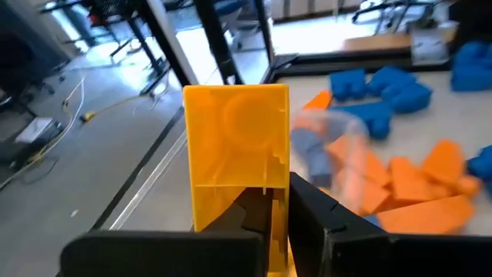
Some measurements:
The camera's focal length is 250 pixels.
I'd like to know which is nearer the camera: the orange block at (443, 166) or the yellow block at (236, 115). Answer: The yellow block
